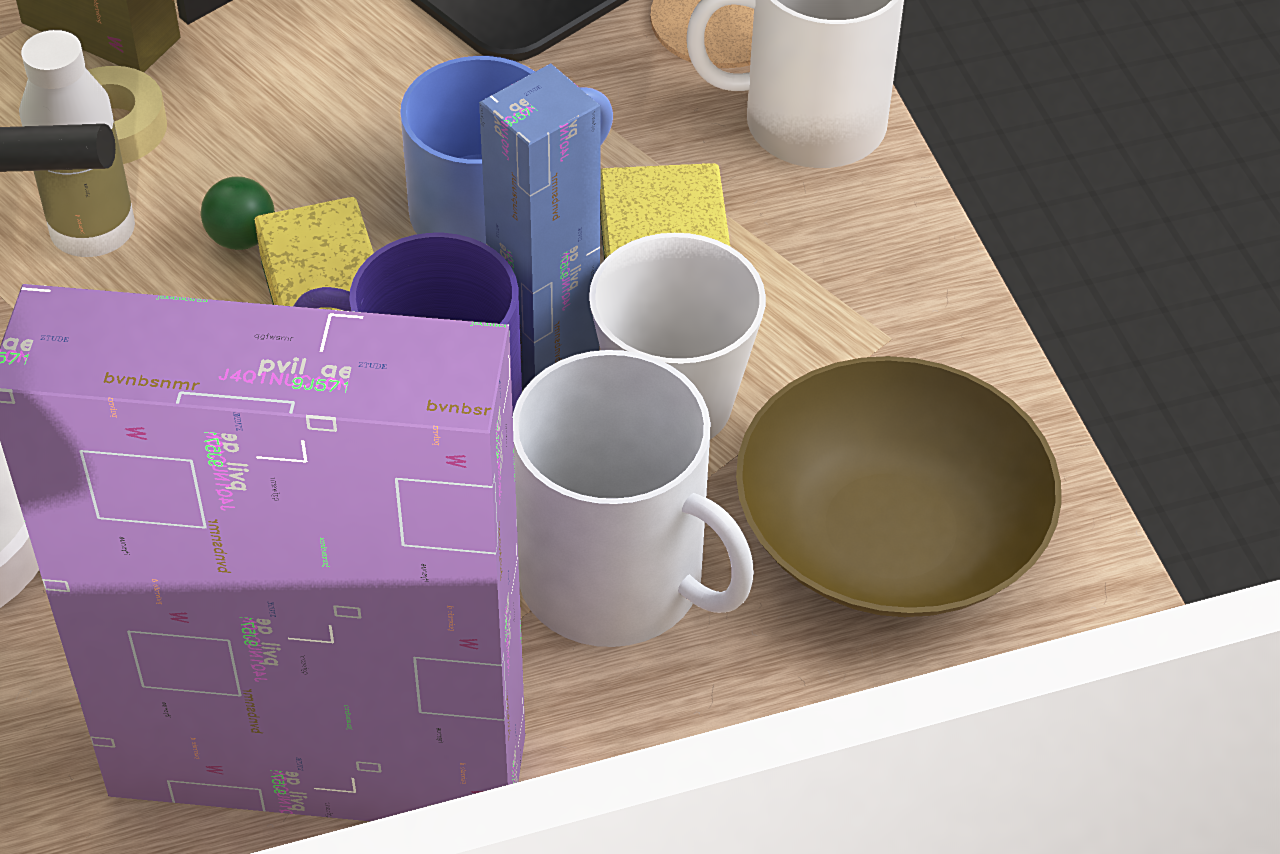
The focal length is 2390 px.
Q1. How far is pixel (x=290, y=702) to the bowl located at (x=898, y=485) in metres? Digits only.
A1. 0.35

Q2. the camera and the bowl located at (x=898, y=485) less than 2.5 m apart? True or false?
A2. True

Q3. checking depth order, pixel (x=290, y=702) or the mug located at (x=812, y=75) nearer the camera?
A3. pixel (x=290, y=702)

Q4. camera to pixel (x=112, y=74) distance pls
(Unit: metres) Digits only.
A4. 1.37

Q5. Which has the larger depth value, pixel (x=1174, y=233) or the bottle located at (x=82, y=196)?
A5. pixel (x=1174, y=233)

